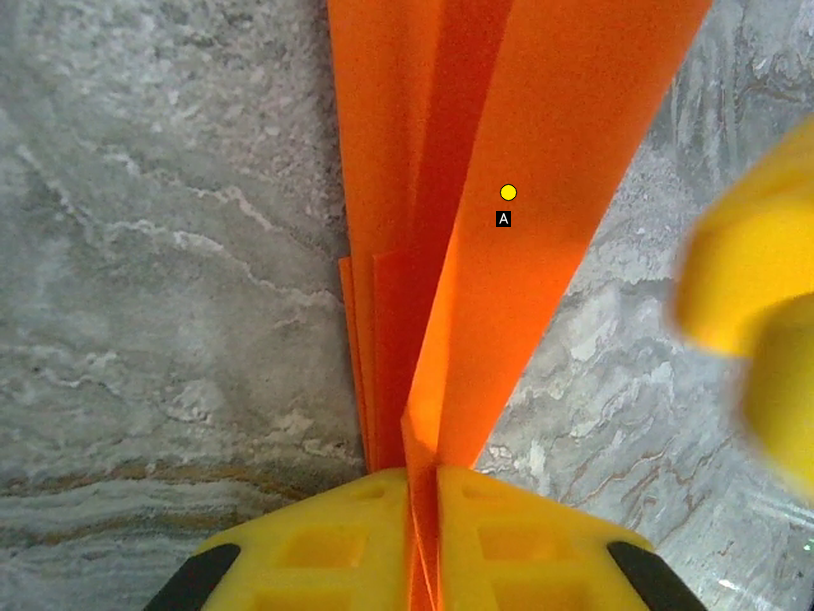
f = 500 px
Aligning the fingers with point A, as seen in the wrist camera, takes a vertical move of 52 millimetres up.
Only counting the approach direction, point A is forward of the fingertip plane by 18 millimetres.
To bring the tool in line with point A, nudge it right.
